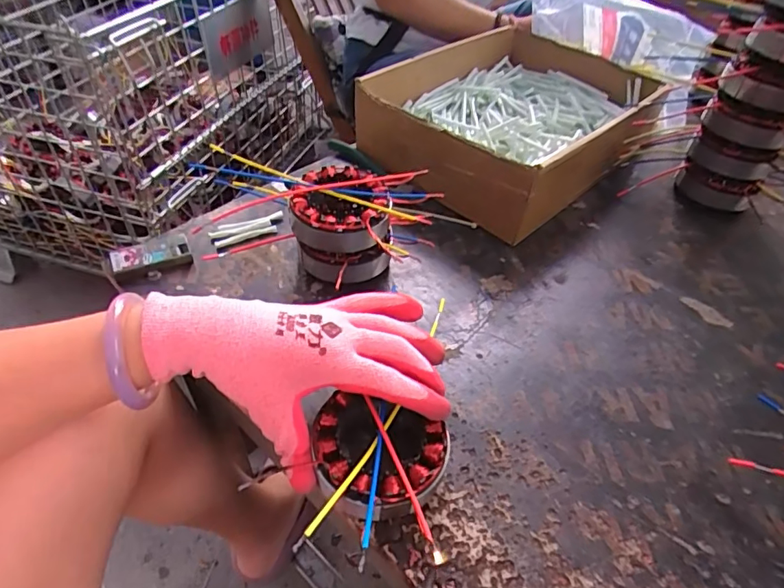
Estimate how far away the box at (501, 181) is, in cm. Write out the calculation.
Endpoints: (371, 73), (579, 198)
True size ≈ 30.0 cm
Size in the image = √((579 - 371)² + (198 - 73)²) = 243 px
Focal length ≈ 500 px
Distance from the camera = focal length · true size / size in the image = 500 · 30.0 / 243 = 61.7 cm
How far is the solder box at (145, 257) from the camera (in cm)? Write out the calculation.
Endpoints: (110, 268), (189, 245)
True size ≈ 7.6 cm
Size in the image = √((189 - 110)² + (268 - 245)²) = 82 px
Distance from the camera = focal length · true size / size in the image = 500 · 7.6 / 82 = 46.3 cm
